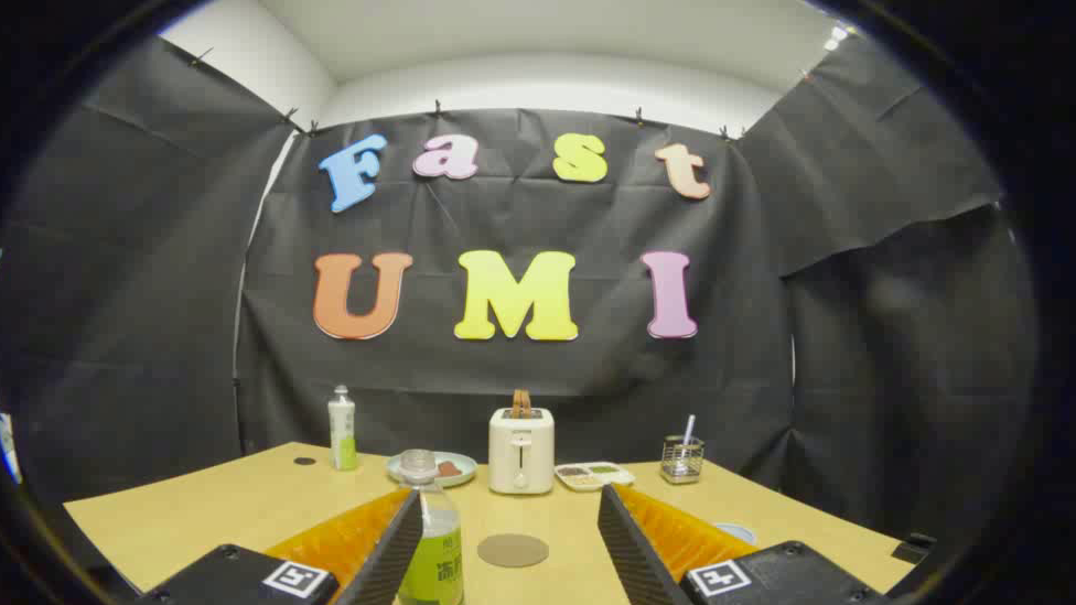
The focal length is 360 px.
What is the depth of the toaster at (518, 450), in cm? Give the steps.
Actual span ≈ 11.8 cm
Edges: (488, 450), (553, 450)
Apparent span = 553 - 488 = 65 px
Distance = focal length × actual span / apparent span = 360 × 11.8 / 65 = 65.4 cm
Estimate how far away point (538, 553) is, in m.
0.374
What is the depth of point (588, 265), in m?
1.006
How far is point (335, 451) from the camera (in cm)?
66.9
